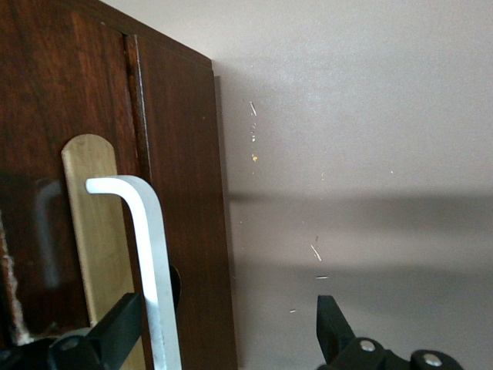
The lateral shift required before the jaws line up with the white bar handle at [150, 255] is 3.5 cm to the left.
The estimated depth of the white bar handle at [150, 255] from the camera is 13.6 cm.
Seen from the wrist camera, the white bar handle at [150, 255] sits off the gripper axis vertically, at 3.4 cm up.
